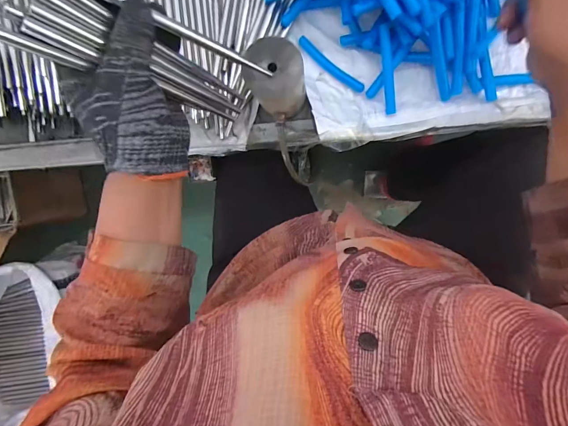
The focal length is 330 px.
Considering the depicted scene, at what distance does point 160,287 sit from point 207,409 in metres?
0.13

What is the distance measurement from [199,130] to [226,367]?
1.057ft

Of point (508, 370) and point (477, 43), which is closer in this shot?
point (508, 370)

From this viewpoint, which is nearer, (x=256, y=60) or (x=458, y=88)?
(x=256, y=60)

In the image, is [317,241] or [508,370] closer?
[508,370]

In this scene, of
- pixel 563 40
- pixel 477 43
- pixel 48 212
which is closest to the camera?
pixel 563 40

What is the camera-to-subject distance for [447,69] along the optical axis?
0.38 m

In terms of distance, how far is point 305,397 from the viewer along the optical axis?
0.579 feet

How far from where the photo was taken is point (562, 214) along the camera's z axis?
0.928 feet

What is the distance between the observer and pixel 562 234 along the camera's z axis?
0.942ft

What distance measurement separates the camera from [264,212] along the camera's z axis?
0.54m

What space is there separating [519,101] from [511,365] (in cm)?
34.1

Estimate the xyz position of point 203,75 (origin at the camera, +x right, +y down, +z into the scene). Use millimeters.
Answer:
(-76, -130, 304)

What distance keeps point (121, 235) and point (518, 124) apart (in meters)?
0.44

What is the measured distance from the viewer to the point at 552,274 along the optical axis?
1.003 feet

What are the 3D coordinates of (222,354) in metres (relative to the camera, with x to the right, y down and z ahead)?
(-0.039, 0.090, 0.219)

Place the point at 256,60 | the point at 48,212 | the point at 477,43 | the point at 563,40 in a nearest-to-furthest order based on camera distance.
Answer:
the point at 563,40
the point at 256,60
the point at 477,43
the point at 48,212

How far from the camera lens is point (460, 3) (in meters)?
0.36

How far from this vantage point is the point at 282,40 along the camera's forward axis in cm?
31.1

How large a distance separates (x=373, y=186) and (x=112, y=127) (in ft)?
2.56

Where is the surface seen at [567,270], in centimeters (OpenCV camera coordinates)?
(25.4, 5.1, 28.9)

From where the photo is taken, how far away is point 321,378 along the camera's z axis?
188 millimetres

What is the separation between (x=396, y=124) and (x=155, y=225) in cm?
30.7
